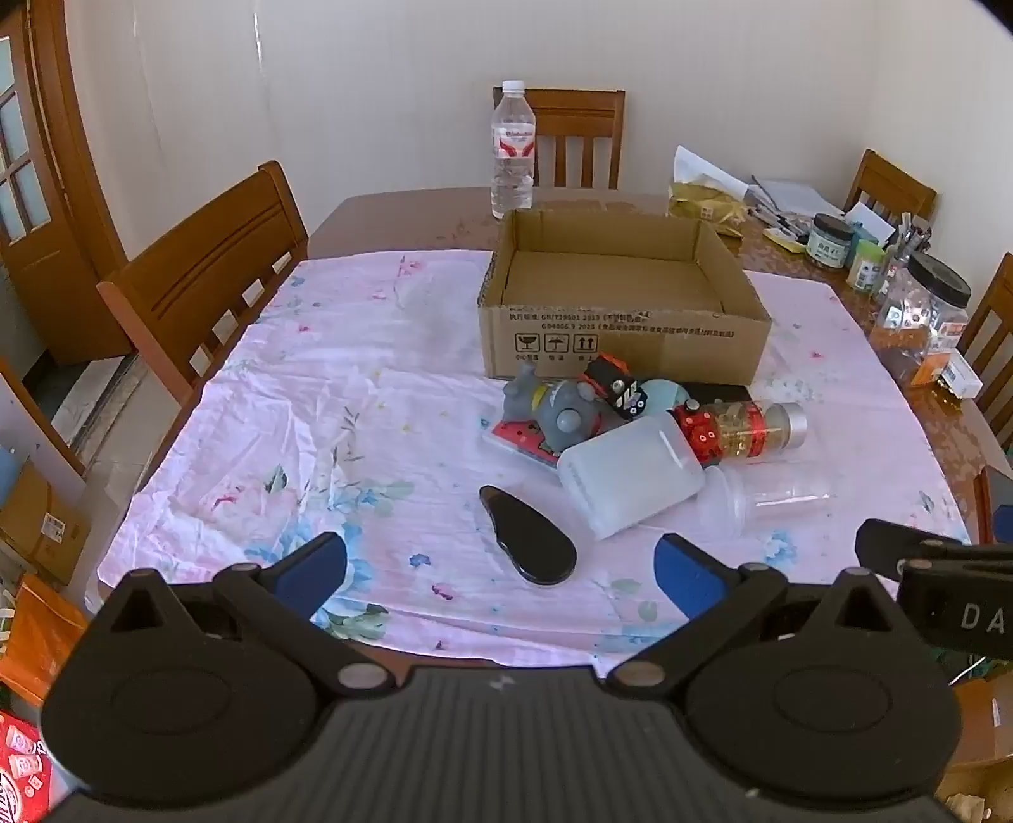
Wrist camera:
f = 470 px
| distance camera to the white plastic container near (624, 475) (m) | 0.289 |
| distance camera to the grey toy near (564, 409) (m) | 0.325 |
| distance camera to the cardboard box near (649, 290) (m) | 0.494 |
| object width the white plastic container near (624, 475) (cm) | 6.2 |
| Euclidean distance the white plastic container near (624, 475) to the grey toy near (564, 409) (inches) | 2.6 |
